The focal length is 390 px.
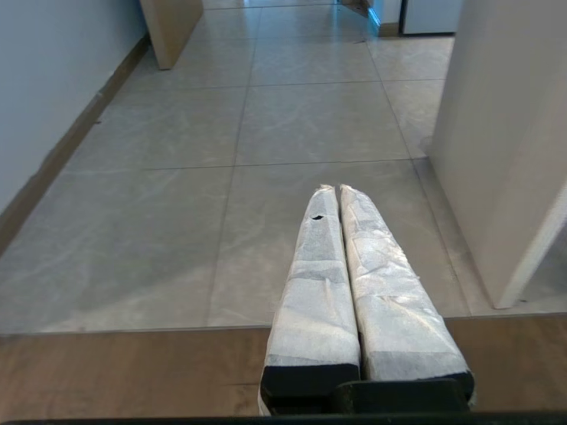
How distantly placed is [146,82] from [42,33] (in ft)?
1.910

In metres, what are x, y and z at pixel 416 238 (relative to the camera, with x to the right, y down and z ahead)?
(0.371, 0.072, 1.048)

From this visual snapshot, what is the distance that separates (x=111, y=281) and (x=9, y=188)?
1.499 feet

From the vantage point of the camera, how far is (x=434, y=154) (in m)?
1.237

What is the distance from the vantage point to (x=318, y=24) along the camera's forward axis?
2.377m

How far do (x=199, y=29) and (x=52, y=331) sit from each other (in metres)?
2.076

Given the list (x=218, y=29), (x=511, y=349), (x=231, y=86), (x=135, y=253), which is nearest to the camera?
(x=511, y=349)

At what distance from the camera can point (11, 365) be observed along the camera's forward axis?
85.8 cm

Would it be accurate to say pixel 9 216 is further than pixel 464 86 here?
Yes

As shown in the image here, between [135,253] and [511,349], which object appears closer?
[511,349]

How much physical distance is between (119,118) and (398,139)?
114.1 centimetres

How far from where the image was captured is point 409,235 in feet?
3.469

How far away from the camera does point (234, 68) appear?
1.959 meters

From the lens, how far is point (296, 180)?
1.266 meters

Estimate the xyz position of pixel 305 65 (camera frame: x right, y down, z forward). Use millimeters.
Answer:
(114, -739, 1938)

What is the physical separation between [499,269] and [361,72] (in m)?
1.298

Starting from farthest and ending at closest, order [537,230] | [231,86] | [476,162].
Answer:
[231,86], [476,162], [537,230]

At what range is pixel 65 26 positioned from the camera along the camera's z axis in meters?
1.470

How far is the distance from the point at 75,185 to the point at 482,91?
1257 mm

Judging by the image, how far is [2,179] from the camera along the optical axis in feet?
3.718

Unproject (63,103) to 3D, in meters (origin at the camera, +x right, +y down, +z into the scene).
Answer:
(-0.793, -0.394, 1.432)

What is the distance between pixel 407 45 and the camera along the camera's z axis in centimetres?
206.5

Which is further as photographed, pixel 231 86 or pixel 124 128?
pixel 231 86
